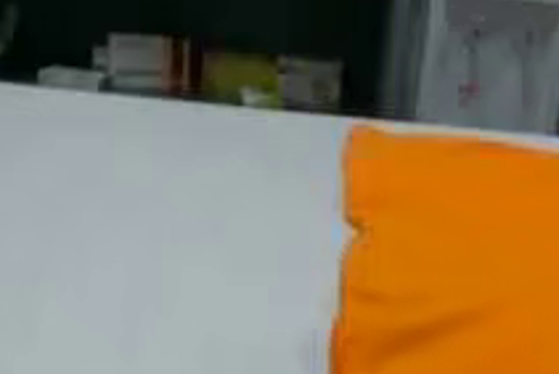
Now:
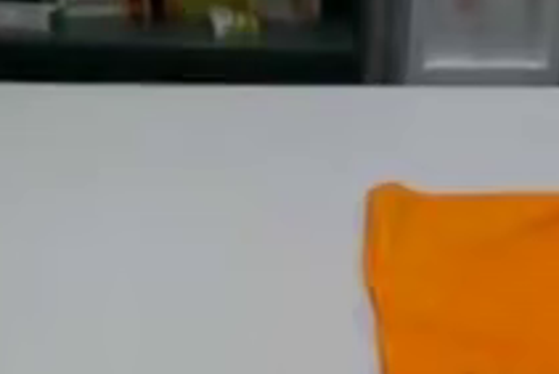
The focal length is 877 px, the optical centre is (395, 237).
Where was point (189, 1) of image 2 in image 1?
[223, 79]
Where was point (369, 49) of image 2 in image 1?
hidden
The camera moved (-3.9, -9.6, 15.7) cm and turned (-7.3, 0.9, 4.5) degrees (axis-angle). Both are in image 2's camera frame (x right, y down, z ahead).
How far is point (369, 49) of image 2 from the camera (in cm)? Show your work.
Same point in image 1: hidden, so can't triangulate
Estimated depth ≈ 170.4 cm
